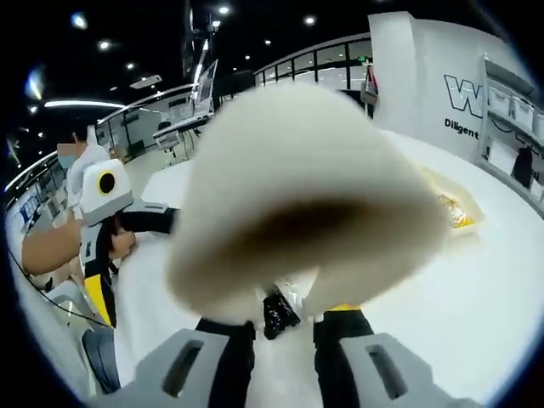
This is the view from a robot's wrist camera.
depth of the surface at (279, 64) -> 398.3 centimeters
distance from camera to the surface at (176, 187)? -> 34.7 centimeters
Is the surface at (265, 359) or is the surface at (372, 87) the farther one from the camera? -> The surface at (372, 87)
Checking: how far is the surface at (421, 151) from my camera right now? -> 52.2 centimeters
Guess how far the surface at (348, 82) is from the lens. -> 268.4 centimeters
Need depth of the surface at (380, 331) from the camera. -> 10.0 centimeters
